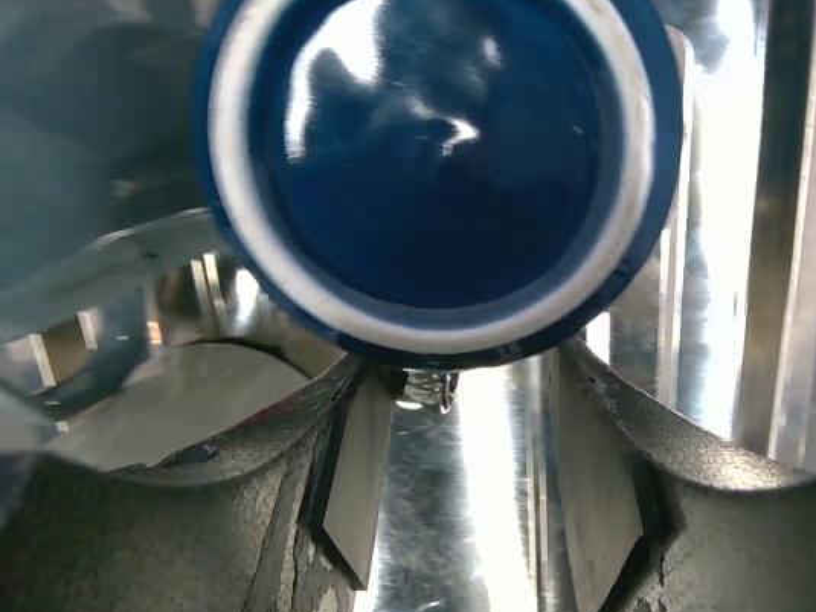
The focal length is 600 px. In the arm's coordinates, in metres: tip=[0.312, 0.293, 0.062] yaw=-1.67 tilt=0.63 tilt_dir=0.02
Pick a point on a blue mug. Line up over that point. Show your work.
Blue mug: at (438, 106)
Spot straight below the gripper: (486, 288)
Error right in the image ≈ -0.002 m
Error up in the image ≈ 0.057 m
Image right, in the arm's axes = (cos(yaw), sin(yaw)) = (cos(-1.67), sin(-1.67)) = (-0.099, -0.995)
Image up, in the arm's axes = (-sin(yaw), cos(yaw)) = (0.995, -0.099)
Move = error right × image right + error up × image up = -0.002 × (-0.099, -0.995) + 0.057 × (0.995, -0.099) = (0.057, -0.004) m
New position = tip + move = (0.312, 0.293) + (0.057, -0.004) = (0.369, 0.289) m
Distance to move = √(0.057² + (-0.004)²) = 0.057 m
Lined up already (within 0.02 m)? 0.057 ≥ 0.02, so no
